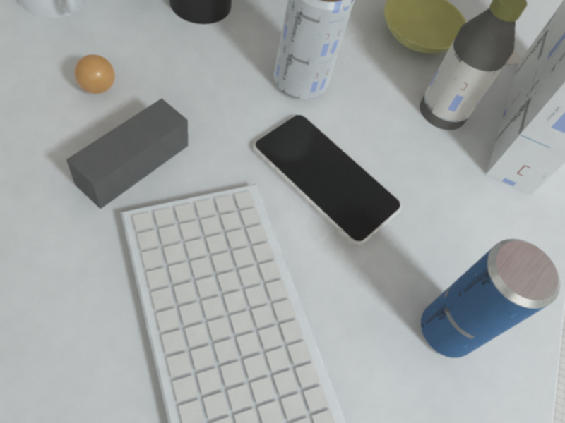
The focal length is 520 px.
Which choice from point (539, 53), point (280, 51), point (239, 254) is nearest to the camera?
point (239, 254)

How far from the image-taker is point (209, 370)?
410 millimetres

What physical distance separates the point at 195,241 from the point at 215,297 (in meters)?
0.056

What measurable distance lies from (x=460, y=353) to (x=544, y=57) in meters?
0.337

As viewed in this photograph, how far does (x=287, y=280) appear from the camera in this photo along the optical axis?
46.2 cm

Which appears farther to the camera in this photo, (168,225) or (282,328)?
(168,225)

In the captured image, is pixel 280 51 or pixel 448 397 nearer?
pixel 448 397

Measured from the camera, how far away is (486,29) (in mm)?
501

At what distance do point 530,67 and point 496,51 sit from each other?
0.126 metres

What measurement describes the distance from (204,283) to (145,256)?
56 mm

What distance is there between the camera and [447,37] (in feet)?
2.221

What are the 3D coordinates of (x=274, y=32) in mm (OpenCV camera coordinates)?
(-10, -222, 645)

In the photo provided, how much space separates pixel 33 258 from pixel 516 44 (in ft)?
2.121

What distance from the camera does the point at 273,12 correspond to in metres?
0.663

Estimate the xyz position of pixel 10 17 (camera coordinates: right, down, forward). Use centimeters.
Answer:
(-30.8, -22.0, 59.1)

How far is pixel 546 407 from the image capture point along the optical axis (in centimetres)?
45.3

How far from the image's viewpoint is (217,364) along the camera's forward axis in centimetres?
41.6

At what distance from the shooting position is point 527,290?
35.4 centimetres

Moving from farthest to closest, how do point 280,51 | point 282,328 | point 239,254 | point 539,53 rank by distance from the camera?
point 539,53 → point 280,51 → point 239,254 → point 282,328

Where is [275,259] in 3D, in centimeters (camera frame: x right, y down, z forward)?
(-0.6, 4.3, 47.1)

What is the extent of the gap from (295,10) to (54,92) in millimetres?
264

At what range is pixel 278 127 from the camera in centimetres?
55.7

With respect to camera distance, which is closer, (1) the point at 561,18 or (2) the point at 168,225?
(2) the point at 168,225
